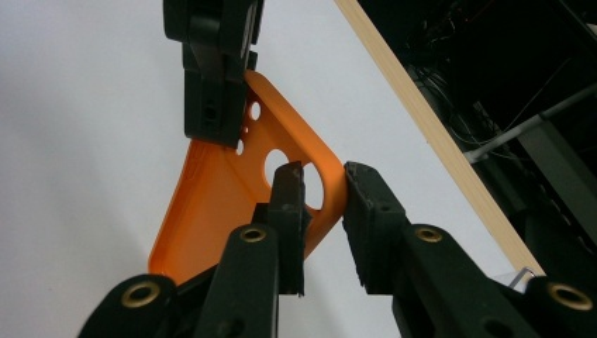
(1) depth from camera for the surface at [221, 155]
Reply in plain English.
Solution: From the lens, the surface at [221, 155] is about 13.2 centimetres away.
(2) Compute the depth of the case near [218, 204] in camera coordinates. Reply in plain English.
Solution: The depth at the case near [218, 204] is 13.9 centimetres.
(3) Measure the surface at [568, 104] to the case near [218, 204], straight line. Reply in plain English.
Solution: As the crow flies, the surface at [568, 104] to the case near [218, 204] is 161.8 centimetres.
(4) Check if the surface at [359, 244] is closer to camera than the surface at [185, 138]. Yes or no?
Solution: yes
